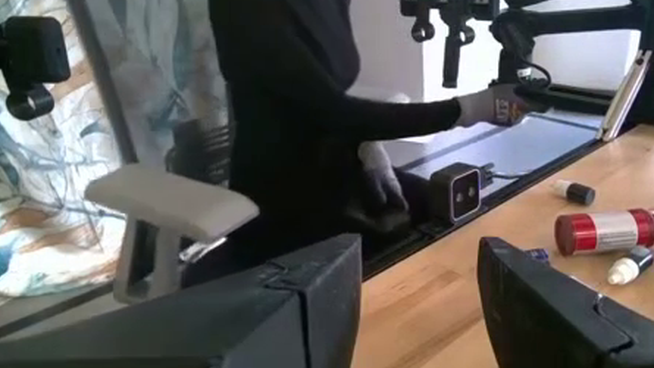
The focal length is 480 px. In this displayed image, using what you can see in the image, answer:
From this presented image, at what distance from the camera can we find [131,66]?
68.9 cm

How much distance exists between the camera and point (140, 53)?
2.289 feet

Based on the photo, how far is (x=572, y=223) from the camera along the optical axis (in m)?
0.384

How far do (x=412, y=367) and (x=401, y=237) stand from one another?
174mm

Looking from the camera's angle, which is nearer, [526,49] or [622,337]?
[622,337]

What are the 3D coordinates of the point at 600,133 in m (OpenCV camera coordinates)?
(0.388, -0.072, 0.634)

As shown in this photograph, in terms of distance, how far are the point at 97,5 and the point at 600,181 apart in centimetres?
66.6

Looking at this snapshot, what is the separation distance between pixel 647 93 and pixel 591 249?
409mm

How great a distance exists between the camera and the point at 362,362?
1.061 feet

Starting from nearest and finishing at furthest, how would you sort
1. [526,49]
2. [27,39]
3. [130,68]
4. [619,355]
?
[619,355]
[27,39]
[130,68]
[526,49]

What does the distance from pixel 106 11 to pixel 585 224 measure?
633 mm

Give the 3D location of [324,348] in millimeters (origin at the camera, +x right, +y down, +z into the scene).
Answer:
(0, 24, 72)

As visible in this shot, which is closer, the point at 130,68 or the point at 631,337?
the point at 631,337

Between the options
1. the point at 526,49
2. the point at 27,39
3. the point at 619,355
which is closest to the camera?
the point at 619,355

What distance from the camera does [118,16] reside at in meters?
0.668

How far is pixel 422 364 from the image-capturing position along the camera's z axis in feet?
1.034

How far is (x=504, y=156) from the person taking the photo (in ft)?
2.025

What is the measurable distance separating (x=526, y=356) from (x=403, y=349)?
0.878 feet

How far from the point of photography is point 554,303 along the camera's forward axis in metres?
0.069

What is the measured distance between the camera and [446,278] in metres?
0.391

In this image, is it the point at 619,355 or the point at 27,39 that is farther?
the point at 27,39

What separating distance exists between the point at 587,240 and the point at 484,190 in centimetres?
16.1

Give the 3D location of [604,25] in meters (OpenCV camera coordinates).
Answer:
(0.432, -0.246, 0.690)
